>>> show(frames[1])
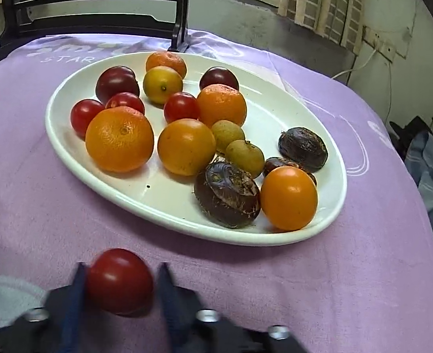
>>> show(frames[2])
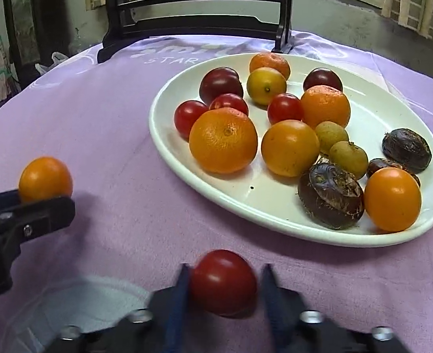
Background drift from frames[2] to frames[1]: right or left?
left
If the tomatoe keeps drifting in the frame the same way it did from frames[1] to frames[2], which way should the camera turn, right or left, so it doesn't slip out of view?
right
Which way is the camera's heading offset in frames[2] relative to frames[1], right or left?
left
